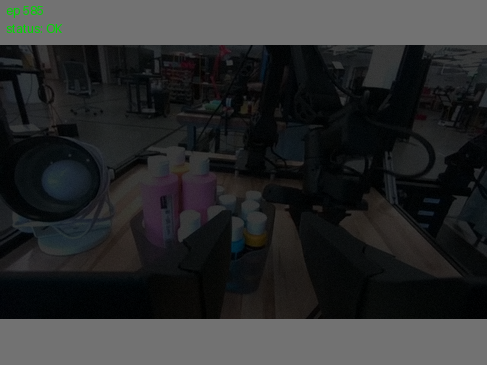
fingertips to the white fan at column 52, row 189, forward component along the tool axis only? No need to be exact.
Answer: about 21 cm
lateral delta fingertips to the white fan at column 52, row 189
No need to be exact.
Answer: 27 cm to the left
